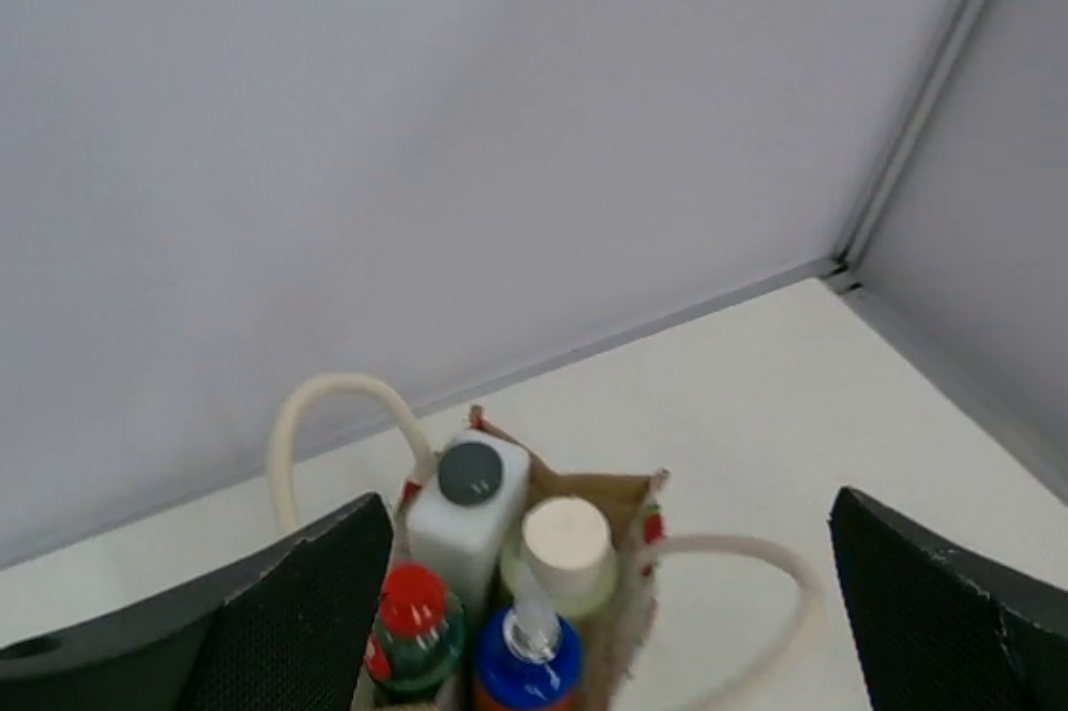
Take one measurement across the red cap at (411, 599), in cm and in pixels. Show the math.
True span: about 3.2 cm
Edge pixels: (411, 562), (411, 635)
Span in pixels = 635 - 562 = 73 px
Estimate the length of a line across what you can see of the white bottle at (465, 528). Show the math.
True span: about 5.2 cm
Edge pixels: (408, 508), (500, 541)
Span in pixels = sqrt((500 - 408)^2 + (541 - 508)^2) = 98 px
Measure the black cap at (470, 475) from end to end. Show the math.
True span: about 3.5 cm
Edge pixels: (470, 442), (470, 505)
Span in pixels = 505 - 442 = 63 px
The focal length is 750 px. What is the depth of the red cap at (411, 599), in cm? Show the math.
Distance from the camera = focal length * true span / span in pixels = 750 * 3.2 / 73 = 32.9 cm
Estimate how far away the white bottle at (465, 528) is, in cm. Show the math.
Distance from the camera = focal length * true span / span in pixels = 750 * 5.2 / 98 = 39.8 cm
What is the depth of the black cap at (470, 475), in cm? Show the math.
Distance from the camera = focal length * true span / span in pixels = 750 * 3.5 / 63 = 41.7 cm
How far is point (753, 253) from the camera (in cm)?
80.1
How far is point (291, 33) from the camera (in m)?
0.378
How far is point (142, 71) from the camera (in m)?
0.352
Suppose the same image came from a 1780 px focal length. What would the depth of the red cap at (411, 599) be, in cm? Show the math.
Distance from the camera = focal length * true span / span in pixels = 1780 * 3.2 / 73 = 78.0 cm
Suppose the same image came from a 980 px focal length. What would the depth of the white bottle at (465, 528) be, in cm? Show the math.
Distance from the camera = focal length * true span / span in pixels = 980 * 5.2 / 98 = 52.0 cm
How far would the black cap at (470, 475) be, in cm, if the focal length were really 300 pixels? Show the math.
Distance from the camera = focal length * true span / span in pixels = 300 * 3.5 / 63 = 16.7 cm
